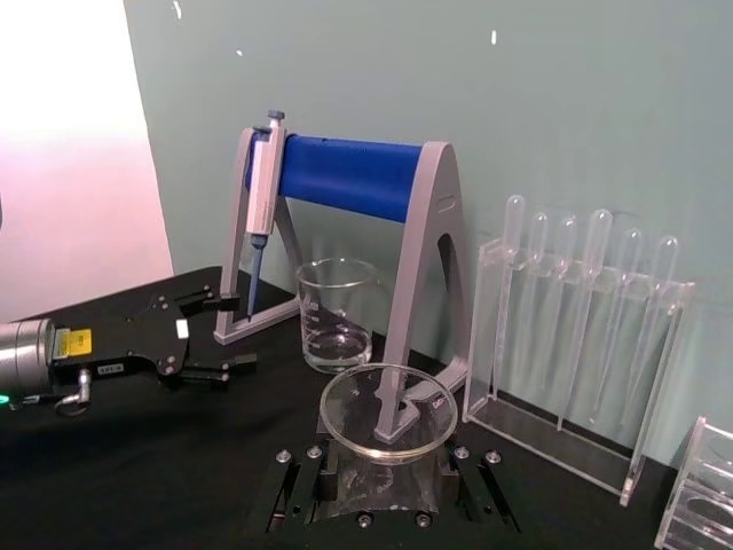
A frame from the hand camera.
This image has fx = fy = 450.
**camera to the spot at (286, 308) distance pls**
around 26.5 in

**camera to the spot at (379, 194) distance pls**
around 16.6 in

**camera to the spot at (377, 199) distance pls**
around 16.7 in

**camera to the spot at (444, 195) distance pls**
around 15.4 in

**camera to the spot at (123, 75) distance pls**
around 36.4 in

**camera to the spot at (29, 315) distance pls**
around 36.3 in

